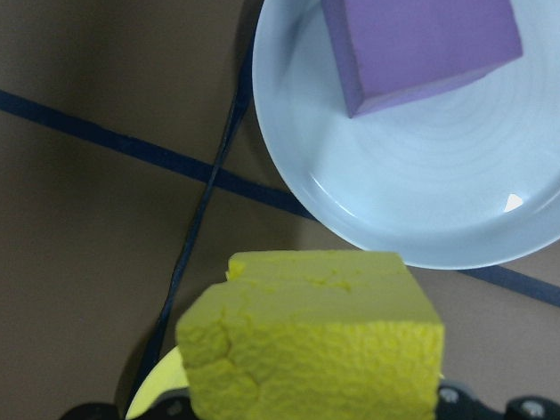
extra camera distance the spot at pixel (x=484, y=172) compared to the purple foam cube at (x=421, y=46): 6cm
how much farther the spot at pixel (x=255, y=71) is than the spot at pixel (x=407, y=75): 5cm
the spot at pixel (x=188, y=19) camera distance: 21cm
